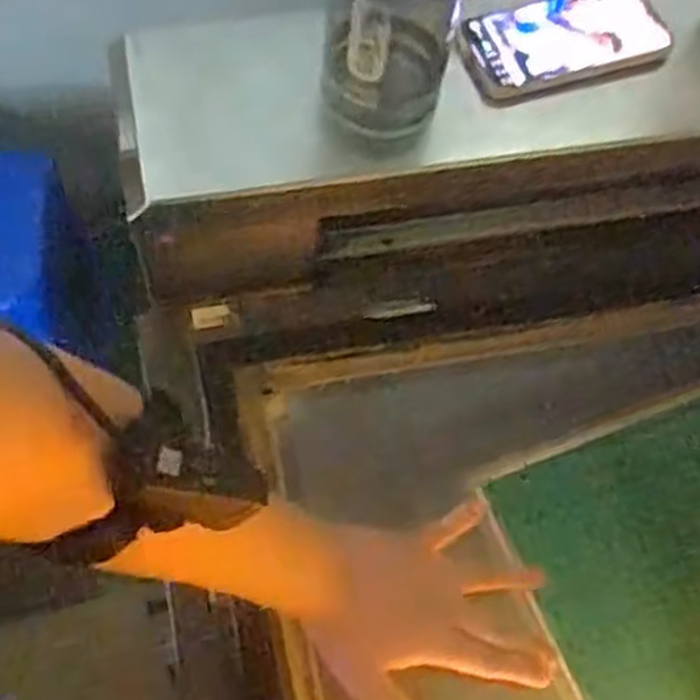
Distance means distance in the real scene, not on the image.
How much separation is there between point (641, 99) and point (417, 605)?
41.1 centimetres

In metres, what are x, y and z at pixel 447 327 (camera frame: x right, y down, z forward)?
(0.079, -0.019, 0.734)

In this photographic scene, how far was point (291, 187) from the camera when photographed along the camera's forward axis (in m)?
0.644

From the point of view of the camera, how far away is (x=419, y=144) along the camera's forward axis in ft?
2.178

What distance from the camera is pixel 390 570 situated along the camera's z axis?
598 millimetres

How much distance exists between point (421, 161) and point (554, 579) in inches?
12.29

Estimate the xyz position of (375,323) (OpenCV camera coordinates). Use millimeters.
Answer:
(20, -22, 727)

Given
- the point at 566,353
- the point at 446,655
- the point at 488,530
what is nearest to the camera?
the point at 446,655

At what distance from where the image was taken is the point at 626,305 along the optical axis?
0.752 m

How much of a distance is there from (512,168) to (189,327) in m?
0.282

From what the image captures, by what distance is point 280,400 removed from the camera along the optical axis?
27.58 inches

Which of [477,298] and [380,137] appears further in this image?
[477,298]

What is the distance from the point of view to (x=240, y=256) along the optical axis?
0.688 metres

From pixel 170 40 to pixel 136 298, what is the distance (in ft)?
0.655

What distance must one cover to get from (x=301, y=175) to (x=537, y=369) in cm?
24.3

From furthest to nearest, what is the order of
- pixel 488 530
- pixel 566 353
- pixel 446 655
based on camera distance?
pixel 566 353, pixel 488 530, pixel 446 655

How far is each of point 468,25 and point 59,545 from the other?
50.2 centimetres

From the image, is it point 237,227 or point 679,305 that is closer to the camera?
point 237,227

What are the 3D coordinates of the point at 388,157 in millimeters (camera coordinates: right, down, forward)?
(28, -142, 661)

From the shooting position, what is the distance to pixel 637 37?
28.05 inches

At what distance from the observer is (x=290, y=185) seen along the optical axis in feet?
2.108

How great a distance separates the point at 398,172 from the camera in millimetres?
657

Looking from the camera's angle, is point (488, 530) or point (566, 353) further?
point (566, 353)
